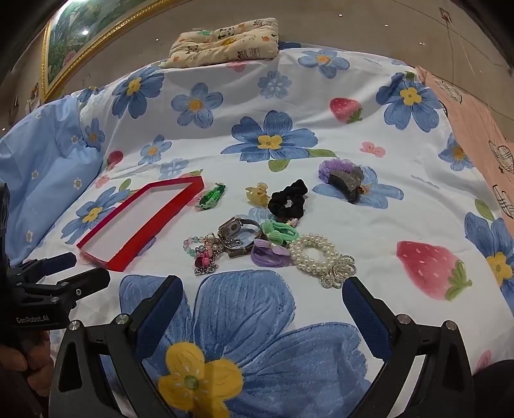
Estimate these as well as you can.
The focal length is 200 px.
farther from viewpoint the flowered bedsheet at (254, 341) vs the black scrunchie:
the black scrunchie
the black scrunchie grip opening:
56 mm
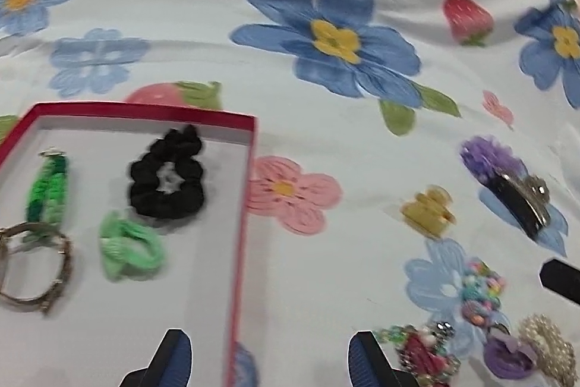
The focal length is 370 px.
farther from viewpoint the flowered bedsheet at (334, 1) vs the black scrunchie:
the flowered bedsheet
